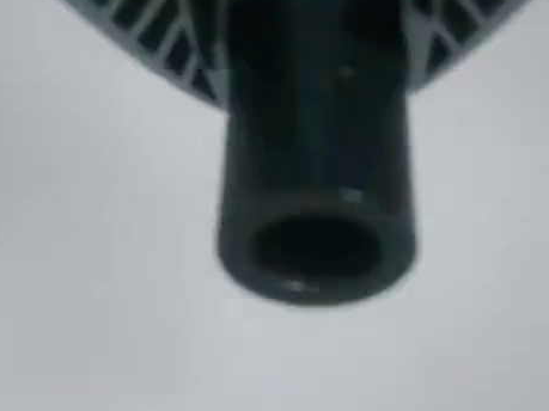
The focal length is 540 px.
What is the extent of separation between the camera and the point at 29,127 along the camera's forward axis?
0.18 meters

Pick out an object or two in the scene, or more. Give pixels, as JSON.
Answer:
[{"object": "short black sleeve", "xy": [315, 185]}]

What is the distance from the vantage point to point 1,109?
17.5 cm

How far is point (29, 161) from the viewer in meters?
0.18

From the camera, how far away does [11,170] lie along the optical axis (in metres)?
0.19

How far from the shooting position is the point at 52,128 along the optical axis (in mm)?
179
